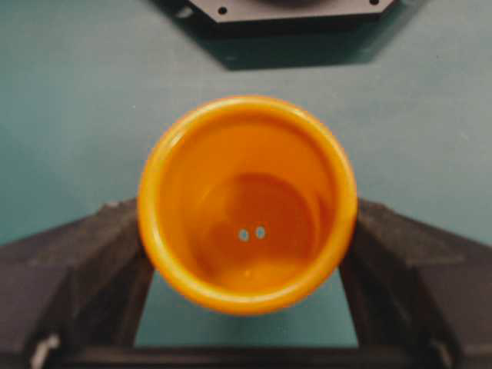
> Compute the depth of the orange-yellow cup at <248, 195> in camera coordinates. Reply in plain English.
Around 6.2 inches.
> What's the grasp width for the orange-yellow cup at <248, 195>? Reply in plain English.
Around 2.1 inches across.
